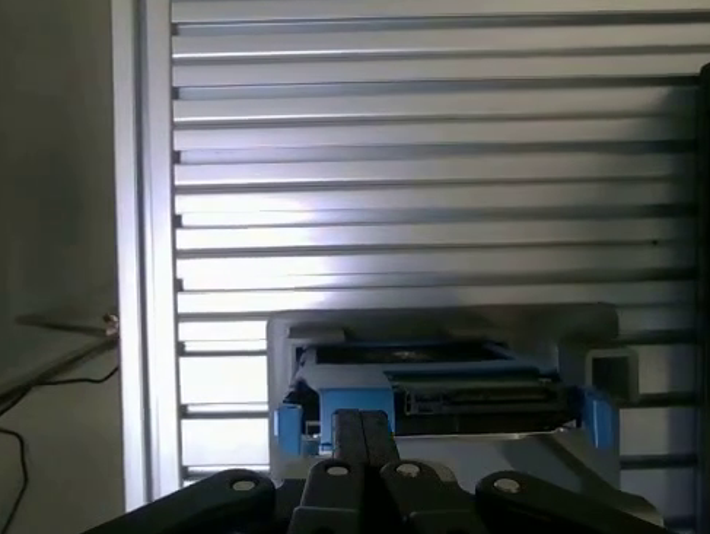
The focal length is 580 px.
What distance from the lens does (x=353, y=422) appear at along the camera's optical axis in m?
0.14

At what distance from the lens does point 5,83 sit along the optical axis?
1.12m

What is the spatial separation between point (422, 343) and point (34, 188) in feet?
3.56

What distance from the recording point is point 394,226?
1.171 feet

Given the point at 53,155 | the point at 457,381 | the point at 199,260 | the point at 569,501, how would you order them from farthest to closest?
the point at 53,155 > the point at 199,260 > the point at 457,381 > the point at 569,501

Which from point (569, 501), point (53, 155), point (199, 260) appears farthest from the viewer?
point (53, 155)

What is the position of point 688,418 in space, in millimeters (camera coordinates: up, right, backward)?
(-94, 209, -373)

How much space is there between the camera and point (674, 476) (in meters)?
0.38

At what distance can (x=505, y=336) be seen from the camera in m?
0.36

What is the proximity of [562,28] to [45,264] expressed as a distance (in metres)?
1.11

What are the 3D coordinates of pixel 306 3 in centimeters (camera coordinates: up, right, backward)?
(16.3, -3.0, -35.0)

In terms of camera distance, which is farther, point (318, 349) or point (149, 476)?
point (149, 476)

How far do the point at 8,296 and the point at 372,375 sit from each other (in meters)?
1.17

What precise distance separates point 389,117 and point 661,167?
0.559ft

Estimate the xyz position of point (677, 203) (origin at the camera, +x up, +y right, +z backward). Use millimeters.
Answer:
(40, 199, -366)

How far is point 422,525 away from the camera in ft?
0.29

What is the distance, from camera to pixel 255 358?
14.03 inches

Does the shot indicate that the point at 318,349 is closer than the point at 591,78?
Yes

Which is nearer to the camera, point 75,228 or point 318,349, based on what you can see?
point 318,349

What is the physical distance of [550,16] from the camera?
1.166ft

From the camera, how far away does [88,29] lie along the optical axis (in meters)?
1.13

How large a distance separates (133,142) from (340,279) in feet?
0.51

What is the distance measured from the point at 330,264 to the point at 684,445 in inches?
9.85
